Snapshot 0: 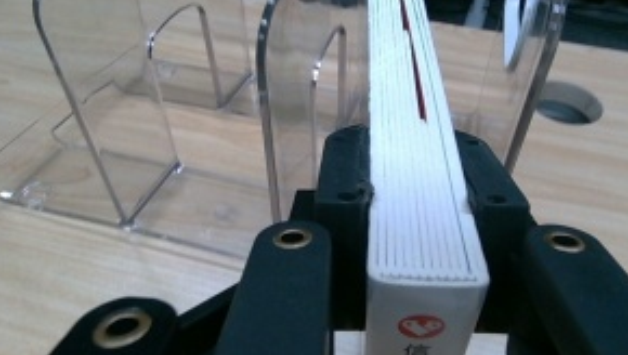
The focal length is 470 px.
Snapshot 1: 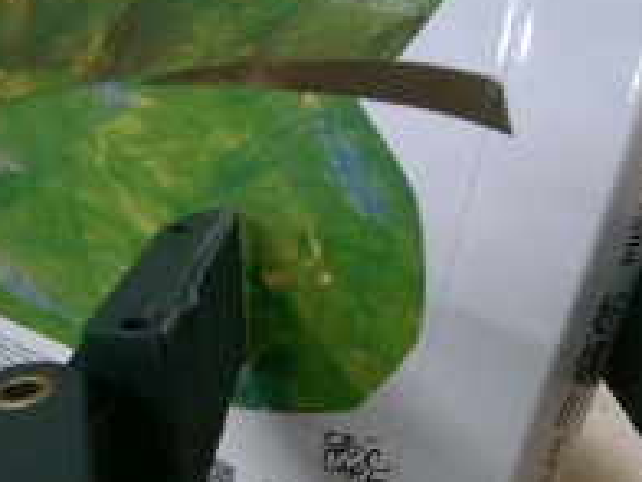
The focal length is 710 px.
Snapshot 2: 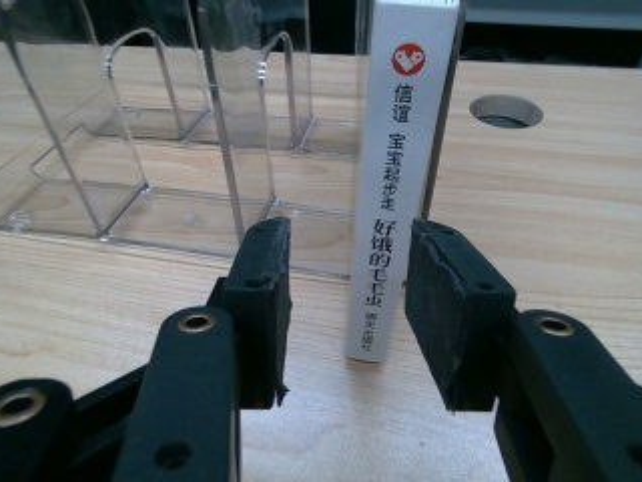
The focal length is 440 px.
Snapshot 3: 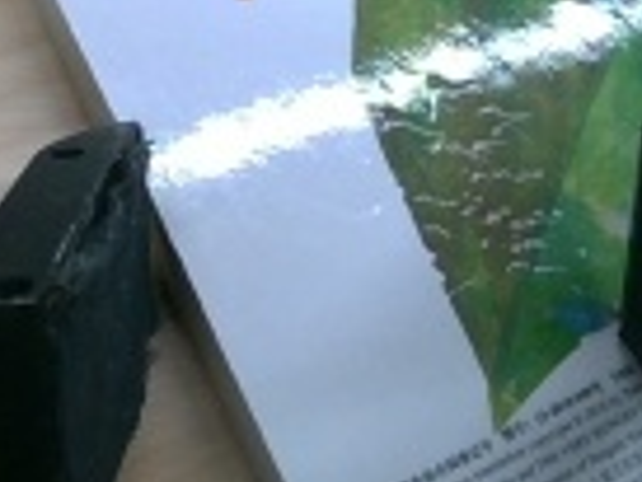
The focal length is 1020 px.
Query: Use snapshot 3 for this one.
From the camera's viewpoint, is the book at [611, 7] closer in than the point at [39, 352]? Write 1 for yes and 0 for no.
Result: 0
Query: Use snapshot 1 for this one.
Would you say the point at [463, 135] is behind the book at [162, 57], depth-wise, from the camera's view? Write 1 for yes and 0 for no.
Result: 0
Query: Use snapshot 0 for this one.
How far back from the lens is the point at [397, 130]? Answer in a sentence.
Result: The point at [397, 130] sits about 0.096 m away.
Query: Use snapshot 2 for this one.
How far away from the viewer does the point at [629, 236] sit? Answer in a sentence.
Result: I'd say 0.221 m.
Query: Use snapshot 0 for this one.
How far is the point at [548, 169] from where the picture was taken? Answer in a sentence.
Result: I'd say 0.258 m.
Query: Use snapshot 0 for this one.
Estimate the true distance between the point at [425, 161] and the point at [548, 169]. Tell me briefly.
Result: Close to 0.204 m.
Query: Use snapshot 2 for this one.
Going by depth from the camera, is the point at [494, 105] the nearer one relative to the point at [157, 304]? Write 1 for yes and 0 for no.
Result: 0
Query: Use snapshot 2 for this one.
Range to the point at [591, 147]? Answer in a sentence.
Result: That's 0.278 m.
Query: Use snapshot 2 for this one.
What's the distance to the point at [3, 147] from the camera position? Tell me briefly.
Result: Close to 0.240 m.
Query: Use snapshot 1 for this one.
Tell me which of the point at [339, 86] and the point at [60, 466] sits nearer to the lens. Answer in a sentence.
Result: Pretty sure it's the point at [60, 466].
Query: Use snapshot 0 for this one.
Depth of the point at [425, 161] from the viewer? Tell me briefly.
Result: 0.089 m or so.
